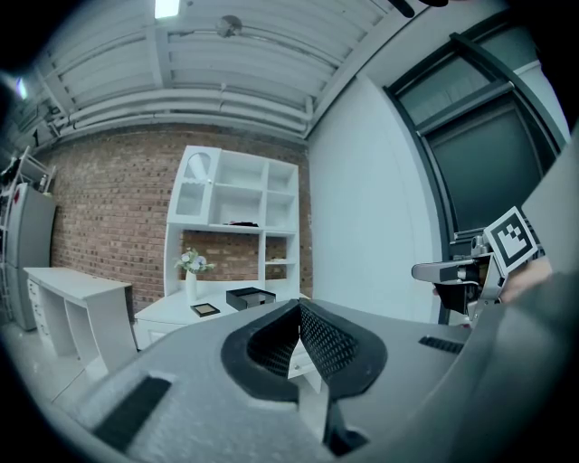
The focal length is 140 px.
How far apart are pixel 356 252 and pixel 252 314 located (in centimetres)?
97.3

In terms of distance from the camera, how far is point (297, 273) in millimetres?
1075

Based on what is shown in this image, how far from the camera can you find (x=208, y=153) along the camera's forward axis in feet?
2.934

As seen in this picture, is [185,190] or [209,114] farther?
[209,114]

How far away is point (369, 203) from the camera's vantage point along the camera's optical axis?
2.758ft

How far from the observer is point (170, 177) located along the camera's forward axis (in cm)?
100.9

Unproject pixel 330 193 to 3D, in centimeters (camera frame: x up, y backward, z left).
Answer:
(36.4, -124.1, -35.8)

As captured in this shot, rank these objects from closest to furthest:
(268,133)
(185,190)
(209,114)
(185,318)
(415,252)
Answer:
(185,318) < (415,252) < (185,190) < (209,114) < (268,133)

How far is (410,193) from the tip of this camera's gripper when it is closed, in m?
0.821

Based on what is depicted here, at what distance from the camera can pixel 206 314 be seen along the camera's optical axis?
0.539 m

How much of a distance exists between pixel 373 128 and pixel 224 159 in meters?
1.219

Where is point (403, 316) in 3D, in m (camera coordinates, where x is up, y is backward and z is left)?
(-0.460, -0.551, -0.597)

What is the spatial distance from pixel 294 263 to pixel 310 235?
1.645 ft

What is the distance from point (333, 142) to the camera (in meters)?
1.203

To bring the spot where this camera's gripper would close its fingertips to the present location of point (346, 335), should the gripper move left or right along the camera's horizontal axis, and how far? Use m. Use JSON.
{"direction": "right", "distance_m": 0.020}

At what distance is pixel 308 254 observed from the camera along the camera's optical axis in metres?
1.463

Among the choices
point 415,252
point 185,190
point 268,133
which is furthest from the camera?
point 268,133

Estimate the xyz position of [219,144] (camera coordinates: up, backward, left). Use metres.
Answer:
(0.959, -1.245, 0.803)

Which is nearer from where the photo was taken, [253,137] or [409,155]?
[409,155]

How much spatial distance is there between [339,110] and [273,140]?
0.845m

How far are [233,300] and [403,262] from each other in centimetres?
94.8

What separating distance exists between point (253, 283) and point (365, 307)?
907mm

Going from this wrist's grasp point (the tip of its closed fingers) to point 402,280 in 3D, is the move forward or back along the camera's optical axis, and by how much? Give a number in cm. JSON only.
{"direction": "forward", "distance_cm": 48.9}

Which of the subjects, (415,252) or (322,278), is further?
(322,278)

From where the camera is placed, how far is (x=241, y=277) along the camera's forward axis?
1156 millimetres

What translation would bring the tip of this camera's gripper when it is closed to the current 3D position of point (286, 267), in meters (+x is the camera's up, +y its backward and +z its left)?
(-0.303, -1.225, 0.072)

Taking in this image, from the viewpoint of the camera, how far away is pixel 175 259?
2.767 ft
